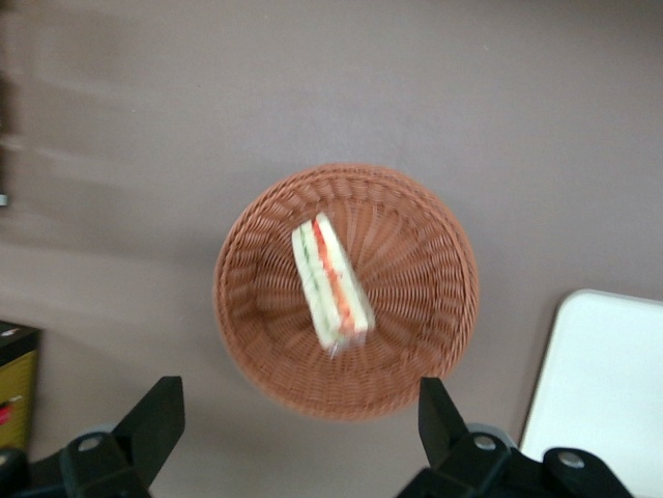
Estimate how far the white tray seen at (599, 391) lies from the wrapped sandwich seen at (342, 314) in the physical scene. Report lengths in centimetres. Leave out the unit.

38.2

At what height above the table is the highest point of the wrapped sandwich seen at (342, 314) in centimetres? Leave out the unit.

12.8

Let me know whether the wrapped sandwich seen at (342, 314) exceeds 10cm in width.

No.

